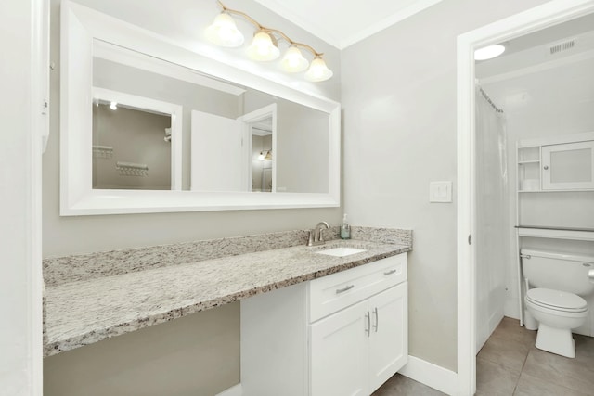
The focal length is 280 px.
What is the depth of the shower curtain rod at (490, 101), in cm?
244.5
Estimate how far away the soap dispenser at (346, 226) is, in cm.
214.1
